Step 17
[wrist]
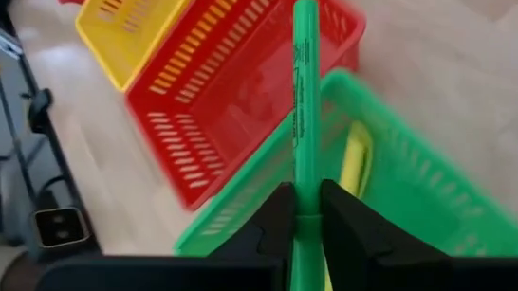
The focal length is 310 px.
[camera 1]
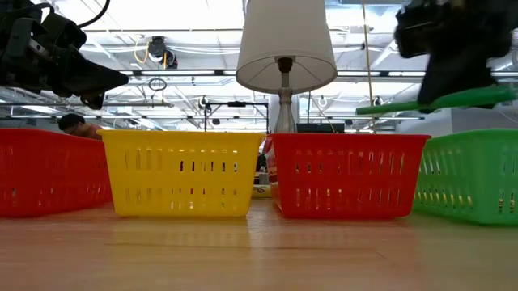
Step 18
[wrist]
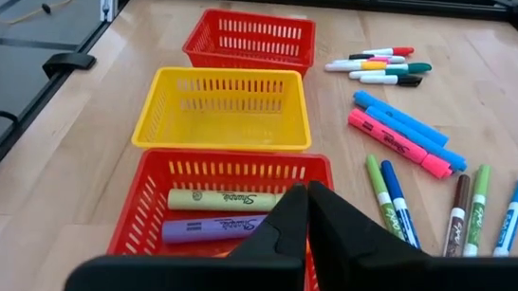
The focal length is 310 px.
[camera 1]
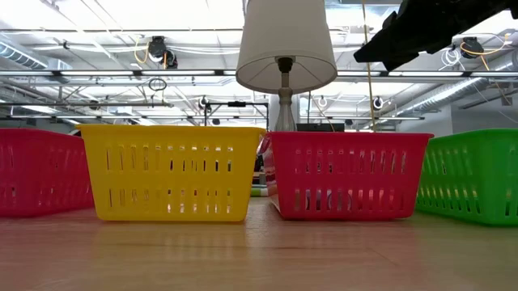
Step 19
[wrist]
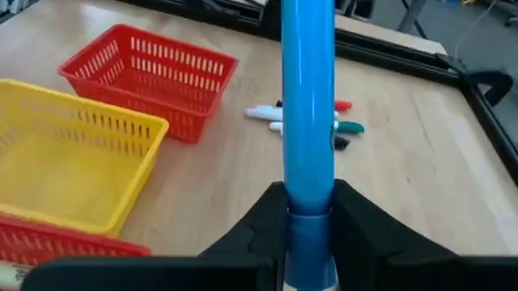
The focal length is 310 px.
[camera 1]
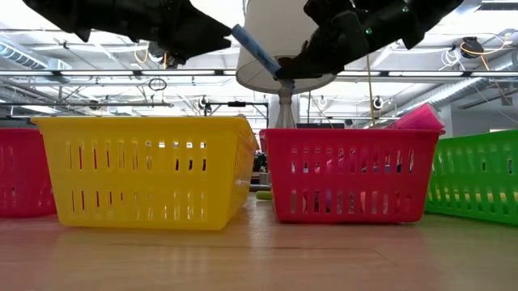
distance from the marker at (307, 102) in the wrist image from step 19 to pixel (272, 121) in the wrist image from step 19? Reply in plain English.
I'd say 29.9 cm.
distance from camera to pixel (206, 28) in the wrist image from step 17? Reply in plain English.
Approximately 22.7 cm.
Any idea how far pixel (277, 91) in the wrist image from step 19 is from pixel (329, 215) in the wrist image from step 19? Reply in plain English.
Around 35.7 cm.
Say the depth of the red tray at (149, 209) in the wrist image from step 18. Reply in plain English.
Estimated at 24.7 cm.
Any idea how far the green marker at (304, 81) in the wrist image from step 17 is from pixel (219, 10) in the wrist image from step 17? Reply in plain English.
Around 15.1 cm, point to point.
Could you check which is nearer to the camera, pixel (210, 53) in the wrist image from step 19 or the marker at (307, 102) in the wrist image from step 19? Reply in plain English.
The marker at (307, 102) in the wrist image from step 19 is closer.
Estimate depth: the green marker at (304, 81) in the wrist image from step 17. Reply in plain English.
Its depth is about 10.0 cm.
